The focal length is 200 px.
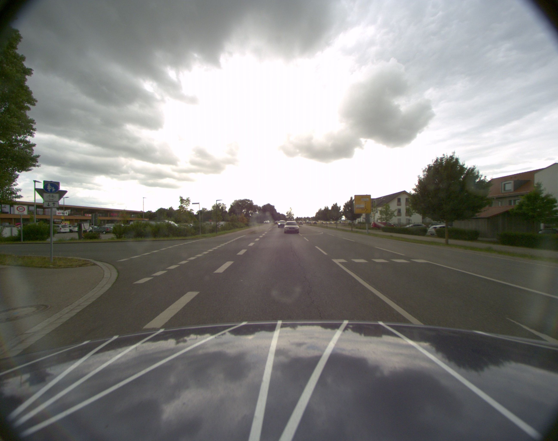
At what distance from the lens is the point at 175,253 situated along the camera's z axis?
10.6 metres

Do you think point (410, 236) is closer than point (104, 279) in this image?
No

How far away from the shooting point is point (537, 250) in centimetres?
1422

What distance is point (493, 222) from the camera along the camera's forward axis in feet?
65.7

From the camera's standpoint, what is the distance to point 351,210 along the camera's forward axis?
38700 mm

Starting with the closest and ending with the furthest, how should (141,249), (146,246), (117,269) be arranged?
(117,269) < (141,249) < (146,246)

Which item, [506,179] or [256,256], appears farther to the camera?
[506,179]

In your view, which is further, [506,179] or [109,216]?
[109,216]

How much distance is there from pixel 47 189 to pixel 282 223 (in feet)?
118

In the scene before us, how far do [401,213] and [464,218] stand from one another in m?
43.6

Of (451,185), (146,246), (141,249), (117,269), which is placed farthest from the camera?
(451,185)

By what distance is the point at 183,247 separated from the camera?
12.4 m

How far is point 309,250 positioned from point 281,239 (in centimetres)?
652

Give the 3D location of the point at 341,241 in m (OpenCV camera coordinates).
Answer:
(4.65, 1.47, 14.92)

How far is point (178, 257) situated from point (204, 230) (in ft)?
51.4

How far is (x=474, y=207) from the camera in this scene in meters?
14.1

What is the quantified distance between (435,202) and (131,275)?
2016 cm

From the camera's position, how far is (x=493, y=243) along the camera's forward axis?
1938 centimetres

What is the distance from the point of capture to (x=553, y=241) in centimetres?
1391

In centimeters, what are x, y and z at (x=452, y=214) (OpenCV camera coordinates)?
(1348, -66, 1535)

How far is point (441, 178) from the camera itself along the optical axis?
50.5 feet

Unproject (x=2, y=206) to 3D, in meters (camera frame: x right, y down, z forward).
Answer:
(-14.08, -0.82, 9.93)

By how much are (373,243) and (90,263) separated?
53.7 ft
